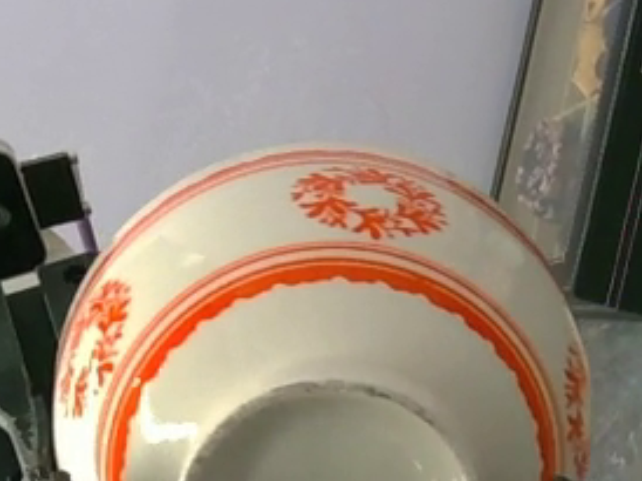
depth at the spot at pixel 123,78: 83.6 cm
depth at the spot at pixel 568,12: 79.2 cm
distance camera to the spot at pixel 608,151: 62.2 cm
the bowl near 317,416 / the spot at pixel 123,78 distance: 73.9 cm
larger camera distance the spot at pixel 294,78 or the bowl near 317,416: The spot at pixel 294,78
